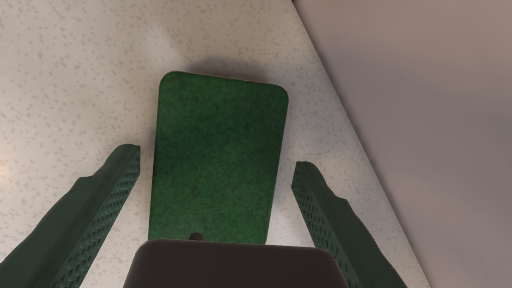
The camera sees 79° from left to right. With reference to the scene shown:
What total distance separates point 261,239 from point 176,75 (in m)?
0.100

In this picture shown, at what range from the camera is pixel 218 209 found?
166mm

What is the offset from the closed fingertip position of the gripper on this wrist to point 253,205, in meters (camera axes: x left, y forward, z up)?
(-0.018, 0.004, -0.021)

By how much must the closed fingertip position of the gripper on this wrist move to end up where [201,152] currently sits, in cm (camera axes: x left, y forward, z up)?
(0.8, -1.1, 0.8)

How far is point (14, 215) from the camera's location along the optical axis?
170mm

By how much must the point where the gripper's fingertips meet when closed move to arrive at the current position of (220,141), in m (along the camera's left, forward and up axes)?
(-0.002, -0.010, 0.014)

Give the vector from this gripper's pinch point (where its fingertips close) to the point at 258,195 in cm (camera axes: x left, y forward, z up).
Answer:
(-2.1, 0.3, -1.5)

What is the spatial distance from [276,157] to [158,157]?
60mm

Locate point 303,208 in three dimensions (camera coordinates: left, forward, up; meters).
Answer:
(-0.023, 0.150, -0.031)

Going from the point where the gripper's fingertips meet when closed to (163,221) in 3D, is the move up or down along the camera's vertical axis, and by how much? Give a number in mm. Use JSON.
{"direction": "down", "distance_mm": 27}

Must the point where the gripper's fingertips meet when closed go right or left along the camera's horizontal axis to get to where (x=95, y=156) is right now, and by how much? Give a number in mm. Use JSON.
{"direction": "left", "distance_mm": 70}

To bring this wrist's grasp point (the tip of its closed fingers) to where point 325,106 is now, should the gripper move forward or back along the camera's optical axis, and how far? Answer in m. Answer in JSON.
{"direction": "forward", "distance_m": 0.036}

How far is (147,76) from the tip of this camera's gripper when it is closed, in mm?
64

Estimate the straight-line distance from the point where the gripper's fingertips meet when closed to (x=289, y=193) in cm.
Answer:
6.5

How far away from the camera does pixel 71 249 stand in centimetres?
8.6

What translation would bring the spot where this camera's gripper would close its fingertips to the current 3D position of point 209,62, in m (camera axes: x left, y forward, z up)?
(0.007, 0.011, 0.059)

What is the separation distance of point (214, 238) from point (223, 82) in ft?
0.272

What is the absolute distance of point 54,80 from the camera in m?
0.160

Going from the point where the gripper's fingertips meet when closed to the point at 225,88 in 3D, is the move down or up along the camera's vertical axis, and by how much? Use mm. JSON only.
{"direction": "up", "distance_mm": 39}

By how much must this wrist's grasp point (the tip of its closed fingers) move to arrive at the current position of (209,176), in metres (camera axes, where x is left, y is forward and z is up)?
(0.004, -0.007, -0.004)
